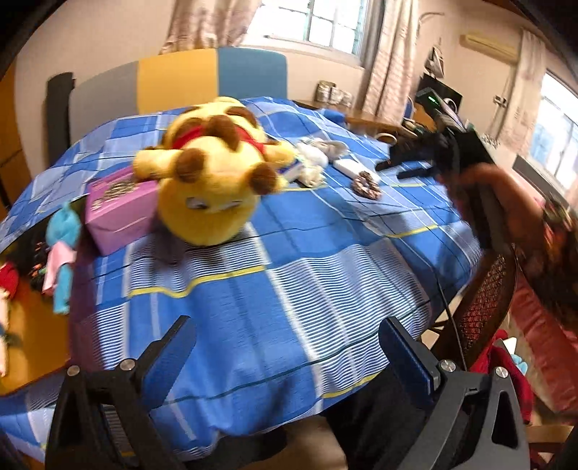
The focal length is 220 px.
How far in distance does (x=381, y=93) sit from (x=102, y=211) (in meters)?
1.89

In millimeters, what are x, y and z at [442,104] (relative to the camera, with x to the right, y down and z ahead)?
(169, -160, 155)

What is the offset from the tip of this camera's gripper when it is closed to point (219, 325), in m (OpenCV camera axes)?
(-0.059, 0.029, 0.050)

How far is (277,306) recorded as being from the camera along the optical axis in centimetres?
20.1

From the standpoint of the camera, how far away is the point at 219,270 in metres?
0.22

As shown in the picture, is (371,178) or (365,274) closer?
(365,274)

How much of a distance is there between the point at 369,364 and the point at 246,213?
199 millimetres

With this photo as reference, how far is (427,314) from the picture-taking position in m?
0.23

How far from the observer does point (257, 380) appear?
15.5cm

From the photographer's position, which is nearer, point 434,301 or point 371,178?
point 434,301

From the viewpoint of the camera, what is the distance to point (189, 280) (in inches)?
8.38

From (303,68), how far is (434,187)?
1.25m

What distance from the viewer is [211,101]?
2.629ft

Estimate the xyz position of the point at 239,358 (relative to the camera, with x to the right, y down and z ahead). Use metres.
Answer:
(-0.038, 0.085, 0.162)

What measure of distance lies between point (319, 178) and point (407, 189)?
0.24m

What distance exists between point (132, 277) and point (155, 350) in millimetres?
171

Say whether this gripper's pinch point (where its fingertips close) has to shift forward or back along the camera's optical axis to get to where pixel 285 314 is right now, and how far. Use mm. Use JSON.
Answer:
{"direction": "forward", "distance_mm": 65}

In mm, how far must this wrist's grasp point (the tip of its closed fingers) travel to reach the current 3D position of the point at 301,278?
98

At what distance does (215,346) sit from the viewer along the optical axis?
168mm

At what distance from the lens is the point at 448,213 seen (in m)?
0.41

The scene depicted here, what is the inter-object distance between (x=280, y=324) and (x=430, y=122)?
2.42 meters

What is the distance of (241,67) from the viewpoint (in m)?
0.77

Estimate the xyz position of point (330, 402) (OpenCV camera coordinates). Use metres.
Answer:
(0.043, 0.149, 0.181)

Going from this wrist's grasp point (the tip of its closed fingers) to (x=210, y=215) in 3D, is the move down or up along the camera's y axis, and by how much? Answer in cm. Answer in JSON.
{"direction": "up", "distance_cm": 7.0}

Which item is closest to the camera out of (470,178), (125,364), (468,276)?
(125,364)

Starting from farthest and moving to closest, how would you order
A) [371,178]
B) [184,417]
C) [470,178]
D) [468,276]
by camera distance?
[371,178] → [468,276] → [470,178] → [184,417]

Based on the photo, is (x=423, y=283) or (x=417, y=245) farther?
(x=417, y=245)
